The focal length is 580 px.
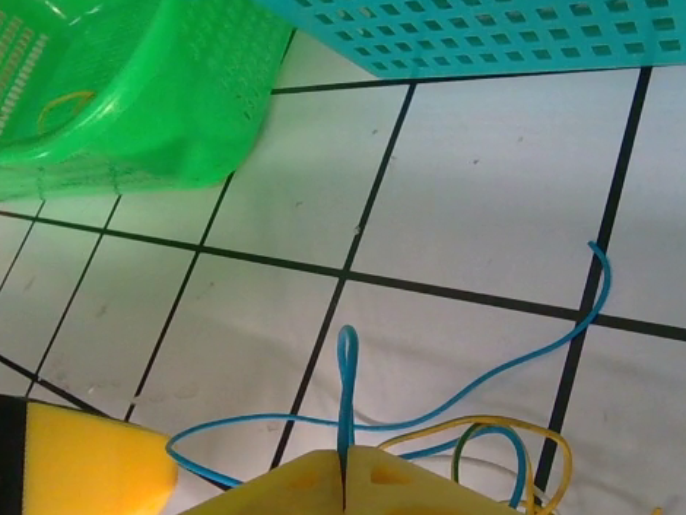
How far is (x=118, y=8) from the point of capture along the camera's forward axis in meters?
0.490

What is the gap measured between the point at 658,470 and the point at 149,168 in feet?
0.807

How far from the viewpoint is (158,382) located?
0.935 feet

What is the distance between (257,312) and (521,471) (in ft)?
0.451

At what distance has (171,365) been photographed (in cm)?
28.5

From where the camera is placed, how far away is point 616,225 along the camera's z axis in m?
0.196

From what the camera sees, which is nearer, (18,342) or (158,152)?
(158,152)

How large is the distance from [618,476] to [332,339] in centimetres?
11.6

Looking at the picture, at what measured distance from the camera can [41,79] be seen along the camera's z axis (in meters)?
0.515

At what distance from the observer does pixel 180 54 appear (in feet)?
0.815

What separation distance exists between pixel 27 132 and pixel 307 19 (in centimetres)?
36.8

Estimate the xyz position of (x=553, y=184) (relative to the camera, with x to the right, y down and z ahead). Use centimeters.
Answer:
(7.8, -2.7, 21.4)

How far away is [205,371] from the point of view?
27.1 cm

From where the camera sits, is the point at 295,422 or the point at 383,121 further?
the point at 383,121

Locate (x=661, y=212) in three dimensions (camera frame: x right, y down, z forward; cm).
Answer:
(10.4, -1.5, 19.0)

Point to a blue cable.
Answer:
(476,384)

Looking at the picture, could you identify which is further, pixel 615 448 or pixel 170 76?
pixel 170 76

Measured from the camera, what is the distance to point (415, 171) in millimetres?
252
